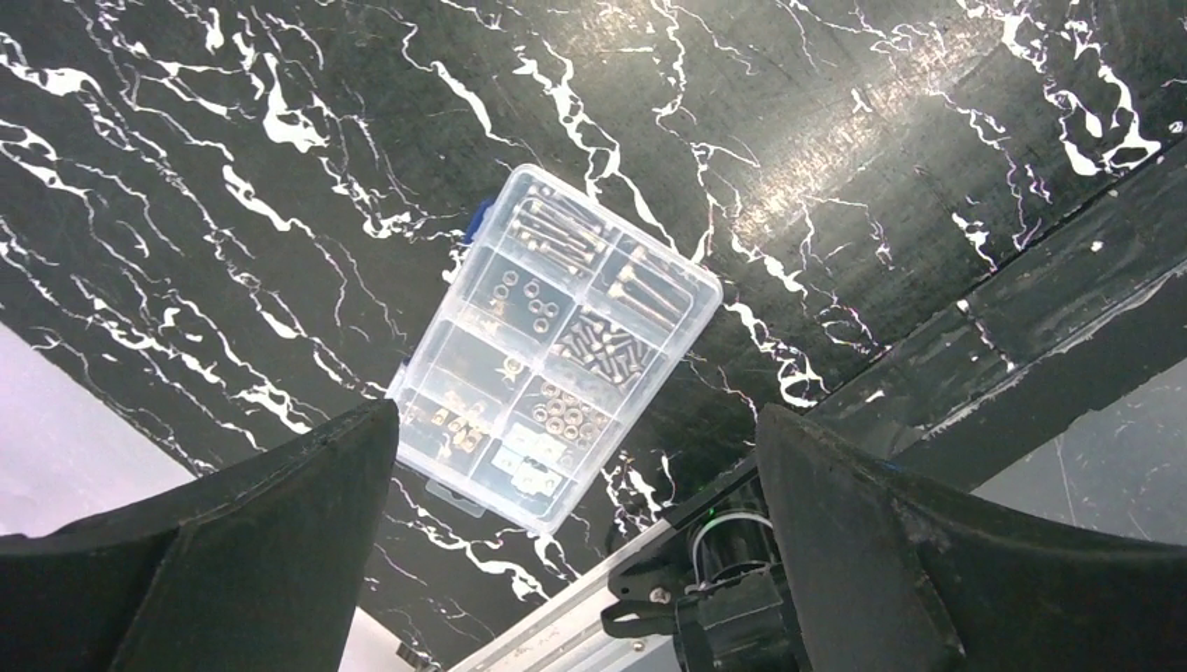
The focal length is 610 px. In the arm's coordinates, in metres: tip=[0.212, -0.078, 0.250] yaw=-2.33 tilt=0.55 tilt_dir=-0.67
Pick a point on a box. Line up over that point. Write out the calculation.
Box: pixel (578, 307)
Going straight down, the gripper lands at: (596, 256)
Gap right in the image ≈ -0.011 m
Gap up in the image ≈ -0.029 m
Image right, in the arm's axes = (cos(yaw), sin(yaw)) = (cos(-2.33), sin(-2.33)) = (-0.688, -0.725)
Image up, in the arm's axes = (-sin(yaw), cos(yaw)) = (0.725, -0.688)
Move = gap right * image right + gap up * image up = -0.011 * (-0.688, -0.725) + (-0.029) * (0.725, -0.688) = (-0.013, 0.028) m
Goal = tip + move = (0.212, -0.078) + (-0.013, 0.028) = (0.199, -0.050) m
Distance to move = sqrt((-0.013)^2 + 0.028^2) = 0.031 m
Lined up before moving (within 0.02 m)? 0.031 >= 0.02, so no
